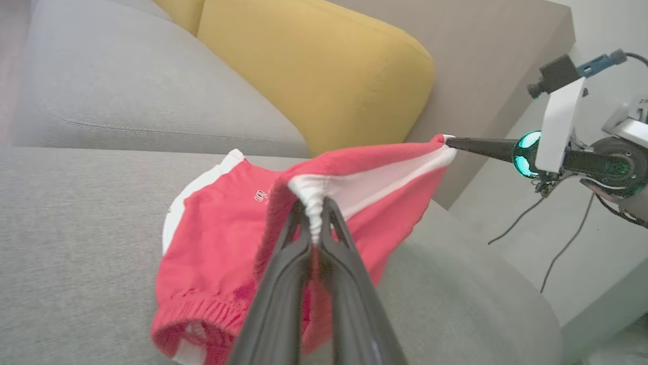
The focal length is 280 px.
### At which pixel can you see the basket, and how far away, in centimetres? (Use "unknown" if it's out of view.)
unknown

### How far into the scene is the yellow backrest near (315, 66), counting from the camera? (Use "unknown" if it's out of view.)
The yellow backrest near (315, 66) sits 78.6 cm from the camera.

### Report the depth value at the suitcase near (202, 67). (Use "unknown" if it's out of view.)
unknown

